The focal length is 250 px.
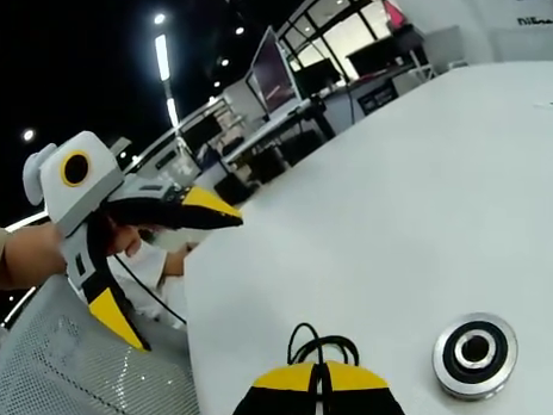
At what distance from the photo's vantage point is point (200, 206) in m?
0.173

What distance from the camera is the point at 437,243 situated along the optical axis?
15.8 centimetres

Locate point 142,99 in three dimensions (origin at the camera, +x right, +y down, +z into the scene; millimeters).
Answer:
(-2161, -1728, 3334)

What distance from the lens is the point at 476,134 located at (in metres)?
0.248

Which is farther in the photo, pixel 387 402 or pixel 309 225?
pixel 309 225

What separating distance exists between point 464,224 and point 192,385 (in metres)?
0.286

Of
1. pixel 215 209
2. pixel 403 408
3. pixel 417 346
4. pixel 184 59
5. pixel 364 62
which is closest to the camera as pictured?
pixel 403 408

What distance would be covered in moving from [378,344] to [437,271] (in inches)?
2.53

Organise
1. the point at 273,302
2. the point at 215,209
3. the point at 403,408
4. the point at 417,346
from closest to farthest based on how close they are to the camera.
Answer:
the point at 403,408 → the point at 417,346 → the point at 215,209 → the point at 273,302

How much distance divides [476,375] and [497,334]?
22 millimetres

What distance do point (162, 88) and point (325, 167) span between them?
4042mm

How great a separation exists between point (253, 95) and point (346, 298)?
16.066 ft

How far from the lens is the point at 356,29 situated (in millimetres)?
2713

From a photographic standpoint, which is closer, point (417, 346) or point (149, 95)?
point (417, 346)

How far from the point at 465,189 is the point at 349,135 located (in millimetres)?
403

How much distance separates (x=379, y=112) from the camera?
599 mm

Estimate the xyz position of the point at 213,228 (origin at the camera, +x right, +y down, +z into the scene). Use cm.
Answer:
(-4.6, 1.4, 18.2)

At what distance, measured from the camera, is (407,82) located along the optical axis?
1.780 meters

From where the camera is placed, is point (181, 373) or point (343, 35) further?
point (343, 35)

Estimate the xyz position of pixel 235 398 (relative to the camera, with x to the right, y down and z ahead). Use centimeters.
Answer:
(-3.7, 13.9, 14.8)

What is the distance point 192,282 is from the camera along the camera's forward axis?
38.3 cm

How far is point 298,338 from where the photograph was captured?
6.56 inches

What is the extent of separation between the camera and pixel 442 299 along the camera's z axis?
12.1 centimetres
